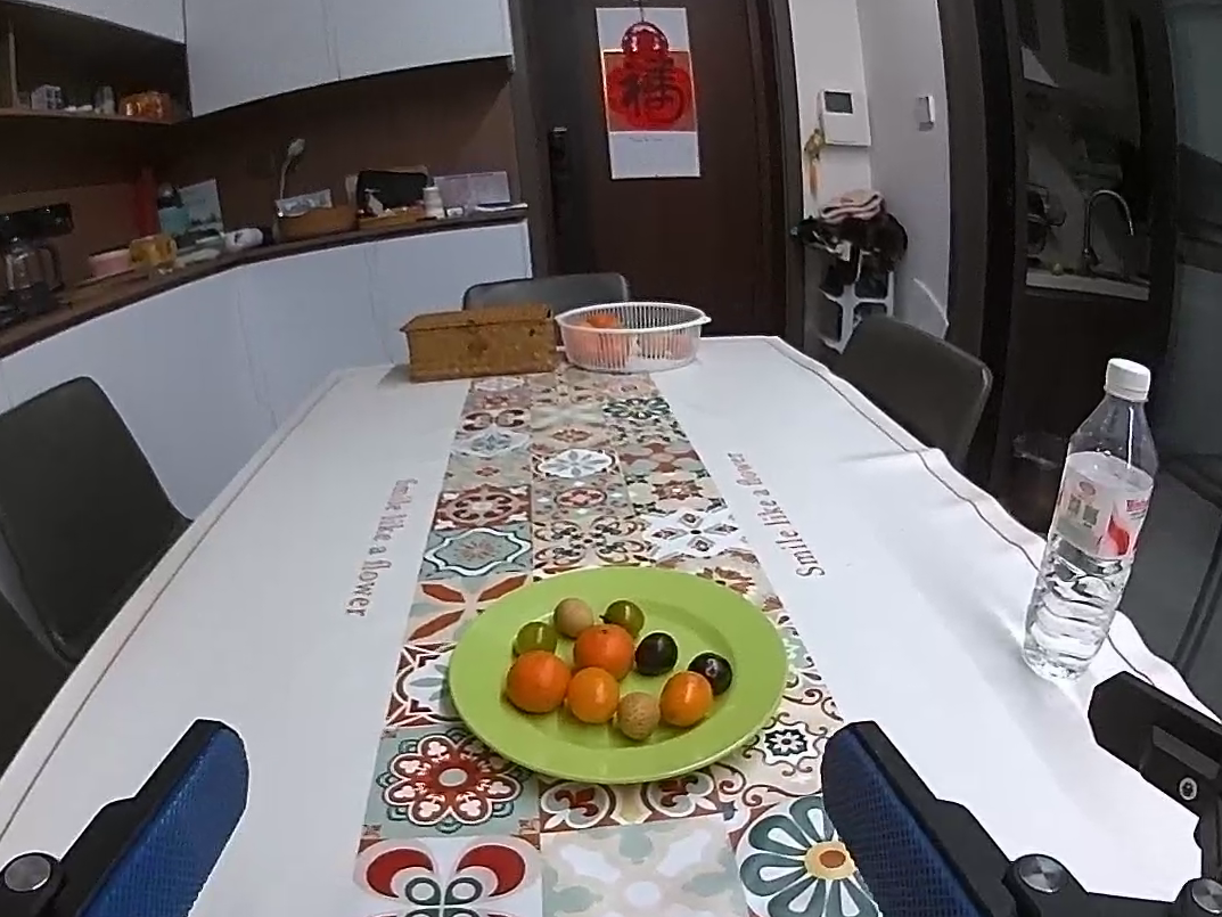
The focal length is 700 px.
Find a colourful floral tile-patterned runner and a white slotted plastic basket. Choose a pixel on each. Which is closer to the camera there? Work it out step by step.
Colourful floral tile-patterned runner: pixel (577, 483), depth ≈ 74.5 cm
White slotted plastic basket: pixel (634, 335), depth ≈ 107.2 cm
Comparison: 74.5 < 107.2
Closer: colourful floral tile-patterned runner
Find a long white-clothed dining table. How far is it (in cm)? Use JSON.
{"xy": [224, 620], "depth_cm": 56.3}
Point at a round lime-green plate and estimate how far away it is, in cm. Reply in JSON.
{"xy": [726, 734], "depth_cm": 37.7}
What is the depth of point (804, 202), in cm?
214.9
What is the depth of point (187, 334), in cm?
157.7
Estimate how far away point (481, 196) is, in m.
2.11
